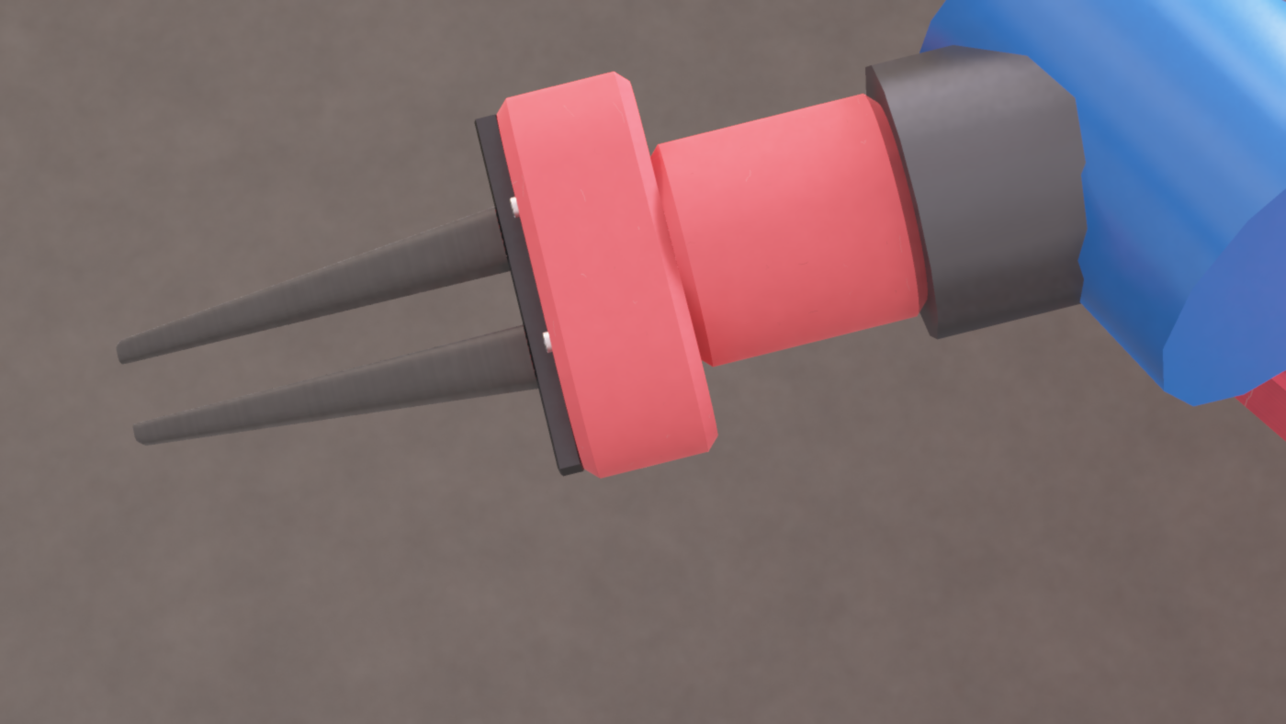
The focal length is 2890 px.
depth of the spot at [166, 15]
about 2.27m

depth of the spot at [862, 500]
about 2.01m

depth of the spot at [662, 351]
about 0.68m

depth of the spot at [488, 594]
about 1.96m

depth of the spot at [941, 16]
about 0.70m

depth of the spot at [19, 637]
about 1.94m

I'm wondering how far the spot at [488, 594] is from the spot at [829, 489].
about 0.25m

